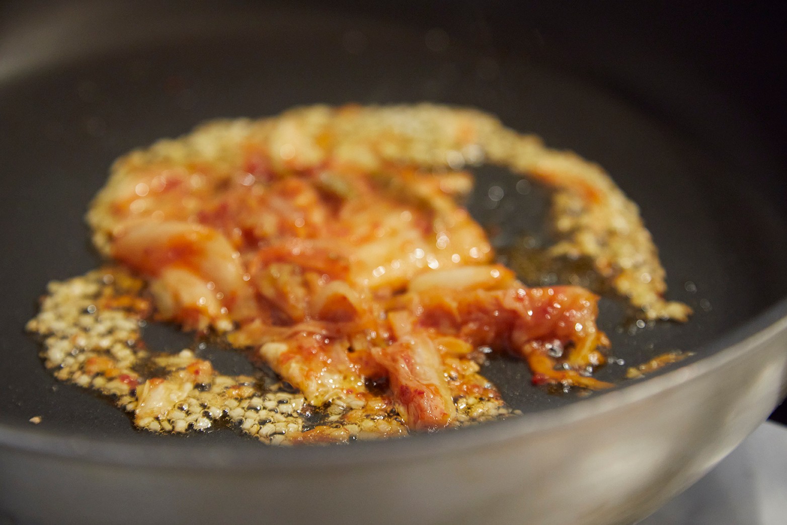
### Report the depth value at the food in pan seen at (335, 275). Use centimetres. Return JSON.
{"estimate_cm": 26.8}

### Estimate the distance between the camera and pixel (115, 265). Use centimetres. Return JSON.
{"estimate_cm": 28.4}

### How long would a straight line from pixel (708, 181) to the food in pan seen at (335, 275) be (centimetres)? Return JSON.
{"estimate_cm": 12.3}

### please estimate depth for pixel (708, 181)
Use centimetres. Return JSON.
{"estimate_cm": 32.0}

### please estimate depth for pixel (62, 180)
Use centimetres. Return JSON.
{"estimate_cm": 31.5}

### How far away does pixel (90, 183) sit from the point where this was shot (centimetres)? Return JSON.
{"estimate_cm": 31.5}

